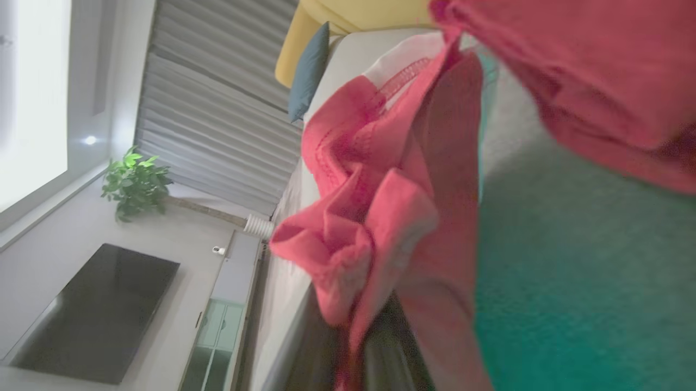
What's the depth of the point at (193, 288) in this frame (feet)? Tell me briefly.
I'd estimate 9.0 ft.
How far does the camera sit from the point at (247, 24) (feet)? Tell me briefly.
I'd estimate 9.9 ft.
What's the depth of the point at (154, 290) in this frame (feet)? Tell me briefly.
The depth is 8.1 ft.
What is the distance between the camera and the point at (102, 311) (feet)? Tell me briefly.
Its depth is about 6.9 ft.
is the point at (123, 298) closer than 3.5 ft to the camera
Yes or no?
no
